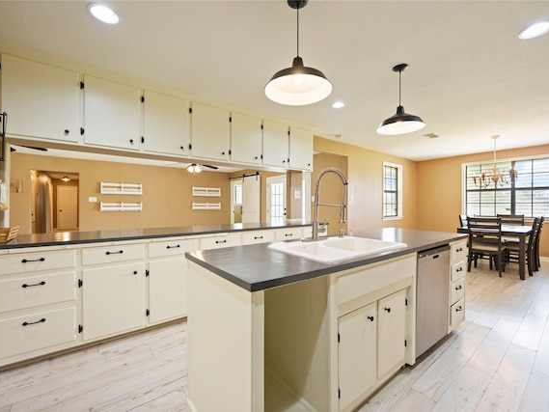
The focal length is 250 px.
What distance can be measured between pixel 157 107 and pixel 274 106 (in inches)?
55.0

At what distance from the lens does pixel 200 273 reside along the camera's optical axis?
4.37 ft

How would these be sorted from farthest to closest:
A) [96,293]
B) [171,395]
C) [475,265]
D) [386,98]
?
[475,265] > [386,98] > [96,293] > [171,395]

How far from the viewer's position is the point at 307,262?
1.26 metres

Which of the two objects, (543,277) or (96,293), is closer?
(96,293)

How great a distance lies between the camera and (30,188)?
5.45 meters

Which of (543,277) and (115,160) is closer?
(543,277)

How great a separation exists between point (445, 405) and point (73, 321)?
265 cm

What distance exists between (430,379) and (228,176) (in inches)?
284

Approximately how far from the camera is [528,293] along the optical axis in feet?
10.5

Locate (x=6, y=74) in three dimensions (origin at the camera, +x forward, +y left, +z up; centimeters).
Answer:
(207, 212, 104)

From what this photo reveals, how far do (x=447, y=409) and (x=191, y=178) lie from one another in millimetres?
7240

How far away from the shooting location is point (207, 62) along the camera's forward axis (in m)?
2.32

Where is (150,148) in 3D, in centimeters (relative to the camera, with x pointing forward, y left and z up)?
(273, 132, 61)

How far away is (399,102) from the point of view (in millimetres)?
2891

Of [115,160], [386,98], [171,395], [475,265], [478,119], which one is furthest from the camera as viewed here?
[115,160]

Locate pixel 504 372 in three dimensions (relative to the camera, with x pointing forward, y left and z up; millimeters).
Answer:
(1719, -1594, -1157)

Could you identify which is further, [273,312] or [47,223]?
[47,223]

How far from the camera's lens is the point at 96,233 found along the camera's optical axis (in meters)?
2.44

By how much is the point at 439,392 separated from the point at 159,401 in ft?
5.64

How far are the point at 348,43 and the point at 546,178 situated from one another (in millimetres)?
5934

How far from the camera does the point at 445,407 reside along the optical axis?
56.6 inches

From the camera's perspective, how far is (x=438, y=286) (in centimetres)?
195
